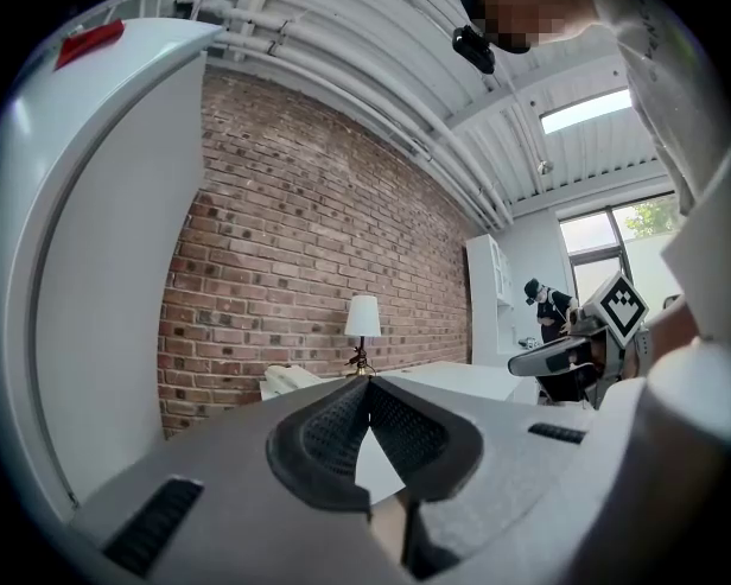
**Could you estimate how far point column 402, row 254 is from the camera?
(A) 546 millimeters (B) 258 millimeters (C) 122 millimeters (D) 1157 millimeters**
(D) 1157 millimeters

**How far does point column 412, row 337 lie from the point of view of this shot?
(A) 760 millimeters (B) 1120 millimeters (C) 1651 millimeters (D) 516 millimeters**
(B) 1120 millimeters

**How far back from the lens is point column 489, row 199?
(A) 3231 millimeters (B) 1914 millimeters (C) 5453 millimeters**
(B) 1914 millimeters

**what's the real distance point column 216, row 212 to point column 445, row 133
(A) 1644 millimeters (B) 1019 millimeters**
(A) 1644 millimeters

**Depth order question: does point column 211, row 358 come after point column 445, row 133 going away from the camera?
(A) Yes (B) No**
(B) No

